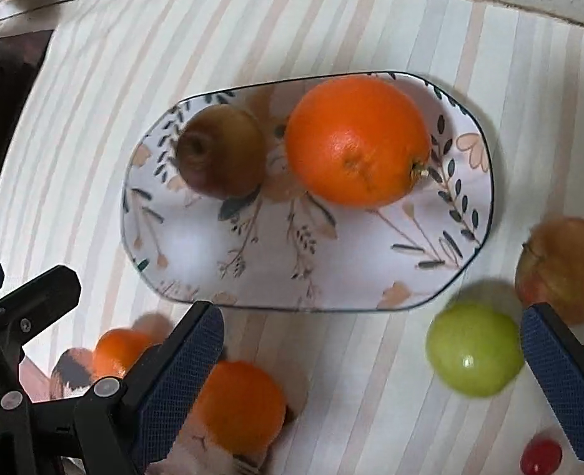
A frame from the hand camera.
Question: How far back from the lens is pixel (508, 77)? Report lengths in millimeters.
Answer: 234 millimeters

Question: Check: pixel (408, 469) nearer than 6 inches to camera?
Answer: No

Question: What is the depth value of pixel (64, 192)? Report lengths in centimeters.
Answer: 37.1 centimeters

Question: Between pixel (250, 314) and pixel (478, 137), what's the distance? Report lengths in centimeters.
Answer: 19.9 centimeters

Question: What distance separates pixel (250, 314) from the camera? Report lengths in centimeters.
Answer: 28.0 centimeters

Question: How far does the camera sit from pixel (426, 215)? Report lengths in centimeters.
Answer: 23.7 centimeters

